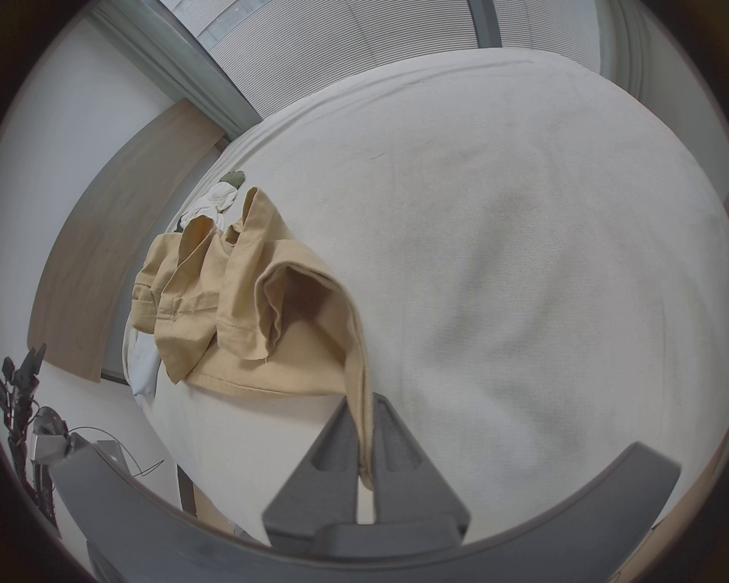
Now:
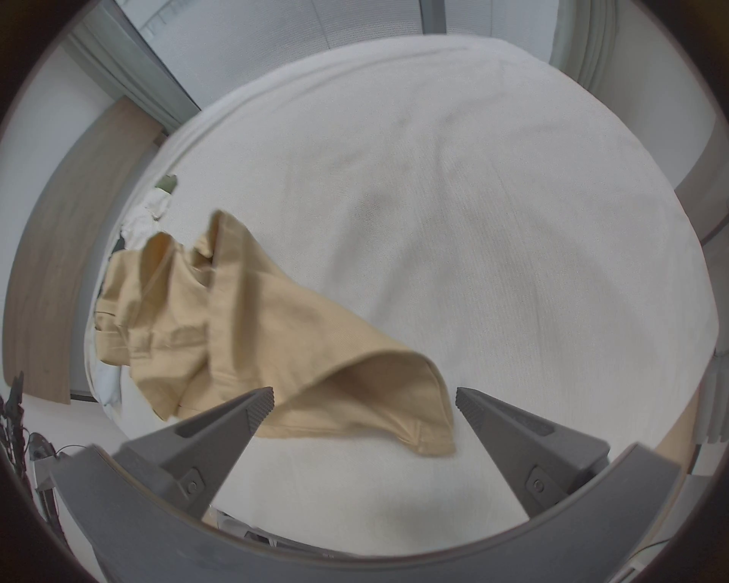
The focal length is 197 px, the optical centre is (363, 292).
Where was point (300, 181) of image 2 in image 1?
[411, 174]
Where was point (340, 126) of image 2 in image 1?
[442, 124]
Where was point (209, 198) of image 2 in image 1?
[286, 192]
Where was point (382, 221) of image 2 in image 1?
[527, 222]
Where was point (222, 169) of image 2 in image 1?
[302, 164]
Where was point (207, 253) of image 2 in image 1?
moved
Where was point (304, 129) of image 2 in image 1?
[399, 126]
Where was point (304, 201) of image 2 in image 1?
[422, 194]
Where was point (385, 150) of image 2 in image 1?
[504, 150]
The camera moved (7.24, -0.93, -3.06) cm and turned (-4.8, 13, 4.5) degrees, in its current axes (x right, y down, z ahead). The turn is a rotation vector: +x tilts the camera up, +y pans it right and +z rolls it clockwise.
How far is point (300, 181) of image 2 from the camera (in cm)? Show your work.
Match in image 1: (411, 174)
Lens distortion: too large to triangulate
Estimated depth ≈ 20.8 cm
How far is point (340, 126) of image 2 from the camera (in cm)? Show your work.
Match in image 1: (442, 124)
Lens distortion: too large to triangulate
Estimated depth ≈ 22.7 cm
